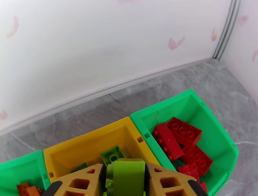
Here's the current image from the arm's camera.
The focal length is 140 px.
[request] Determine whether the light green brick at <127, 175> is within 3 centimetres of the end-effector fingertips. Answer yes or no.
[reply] Yes.
